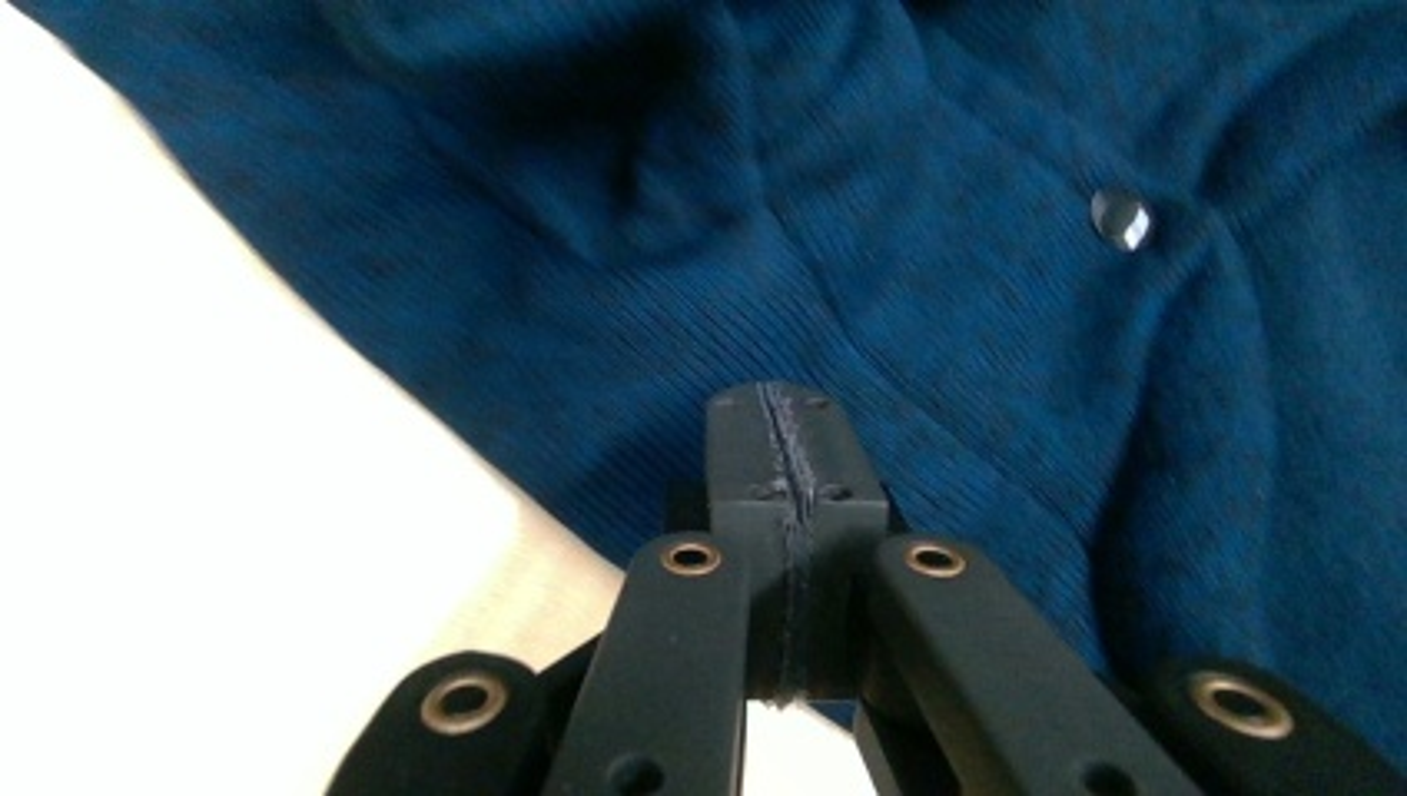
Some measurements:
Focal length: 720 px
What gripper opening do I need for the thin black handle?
can't see any thin black handle
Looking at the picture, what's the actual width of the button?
0.015 meters
